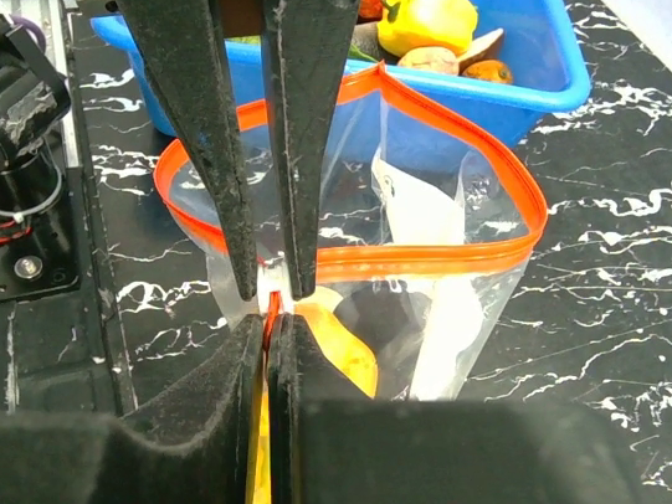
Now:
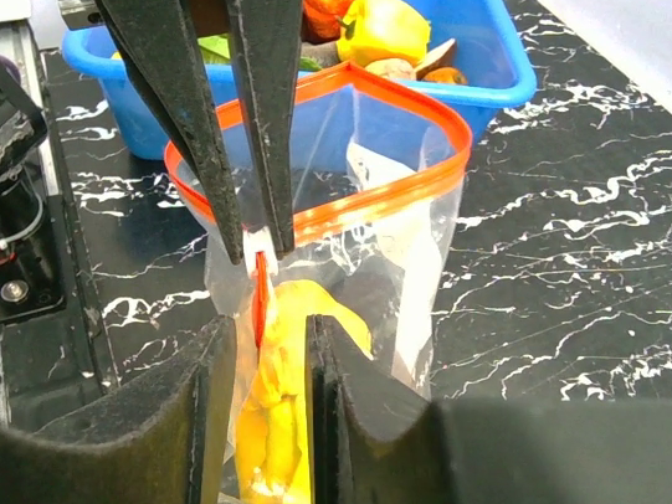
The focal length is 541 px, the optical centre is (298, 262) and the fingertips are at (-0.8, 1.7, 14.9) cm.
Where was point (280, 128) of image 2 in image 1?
[312, 163]
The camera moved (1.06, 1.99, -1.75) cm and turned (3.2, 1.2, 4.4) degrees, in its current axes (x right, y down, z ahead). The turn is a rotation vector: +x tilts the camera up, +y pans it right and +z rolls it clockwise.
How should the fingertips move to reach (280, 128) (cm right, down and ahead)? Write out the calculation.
In image 1: (312, 163)
Lens distortion: small
Corrected for the turn = (312, 163) rotated by (-3.2, -1.2, -4.4) degrees = (294, 194)
Shift in y = 194 - 128 = 66 px
Pixels from centre = 194 - 262 = -68 px
Depth = (focal length * move down - pixels from centre * move ahead) / shift = (541 * 1.99 - (-68) * (-1.75)) / 66 = (1076.59 - 119) / 66 = 957.59 / 66 = 14.5 cm
Right of the camera = (x - centre x) * depth / focal length = (280 - 298) * 14.5 / 541 = -0.5 cm
Down from the camera = (y - centre y) * depth / focal length = (128 - 262) * 14.5 / 541 = -3.6 cm
From the fingertips = (right, down, depth) - fingertips = (-0.5, -3.6, 14.5) - (-0.8, 1.7, 14.9) = (0.3, -5.3, -0.4) cm
Between the fingers? no
